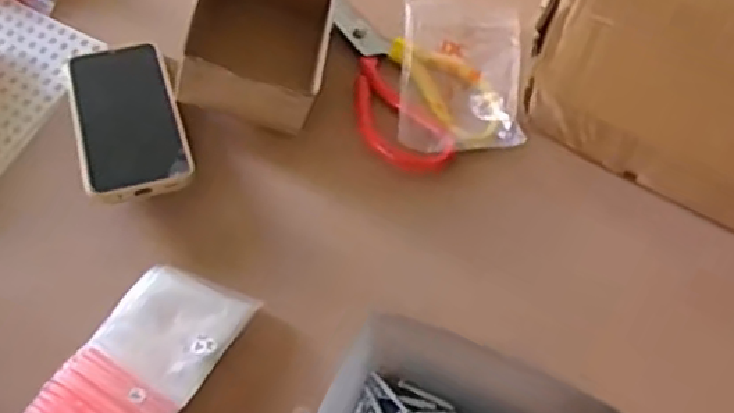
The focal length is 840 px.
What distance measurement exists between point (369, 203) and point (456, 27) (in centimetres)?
17.4

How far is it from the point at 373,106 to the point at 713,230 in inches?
10.16

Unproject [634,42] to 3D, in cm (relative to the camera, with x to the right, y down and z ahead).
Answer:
(16.3, -10.2, 54.0)

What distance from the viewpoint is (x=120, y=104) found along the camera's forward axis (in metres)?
0.609

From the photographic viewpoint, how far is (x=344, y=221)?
62.2 cm

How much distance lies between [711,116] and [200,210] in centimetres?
33.5

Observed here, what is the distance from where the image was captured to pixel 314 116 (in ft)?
2.182

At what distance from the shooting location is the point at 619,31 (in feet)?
1.774

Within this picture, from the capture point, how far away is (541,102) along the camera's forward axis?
647 millimetres

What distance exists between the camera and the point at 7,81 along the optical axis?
65.0 cm

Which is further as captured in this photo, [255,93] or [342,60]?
[342,60]

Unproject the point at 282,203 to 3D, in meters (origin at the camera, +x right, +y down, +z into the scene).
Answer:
(-0.063, -0.002, 0.612)

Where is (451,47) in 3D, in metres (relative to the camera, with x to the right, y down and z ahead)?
(0.065, -0.128, 0.686)

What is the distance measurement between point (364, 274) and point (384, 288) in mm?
17

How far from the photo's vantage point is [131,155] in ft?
1.899

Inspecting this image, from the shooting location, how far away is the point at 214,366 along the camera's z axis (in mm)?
531

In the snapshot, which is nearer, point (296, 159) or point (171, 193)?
point (171, 193)

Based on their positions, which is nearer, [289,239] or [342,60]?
[289,239]

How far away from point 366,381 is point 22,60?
0.395 metres

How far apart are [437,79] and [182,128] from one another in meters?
0.202

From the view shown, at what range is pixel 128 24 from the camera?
30.96 inches
